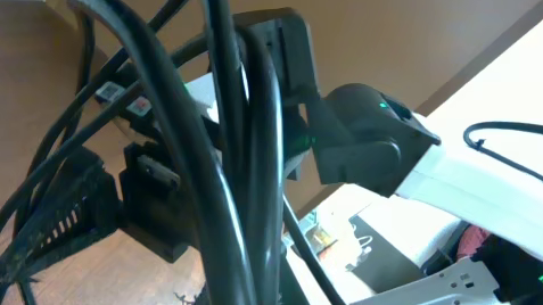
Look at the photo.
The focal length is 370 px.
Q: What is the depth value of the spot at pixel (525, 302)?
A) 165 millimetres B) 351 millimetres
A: B)
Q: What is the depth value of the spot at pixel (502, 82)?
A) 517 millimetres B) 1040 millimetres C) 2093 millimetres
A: C)
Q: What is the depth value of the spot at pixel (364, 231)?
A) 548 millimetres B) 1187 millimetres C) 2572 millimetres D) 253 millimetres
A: C)
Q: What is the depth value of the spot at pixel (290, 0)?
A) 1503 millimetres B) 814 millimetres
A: B)
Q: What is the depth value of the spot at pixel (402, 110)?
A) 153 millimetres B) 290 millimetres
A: B)
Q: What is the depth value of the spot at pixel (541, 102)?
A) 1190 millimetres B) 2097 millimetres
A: B)
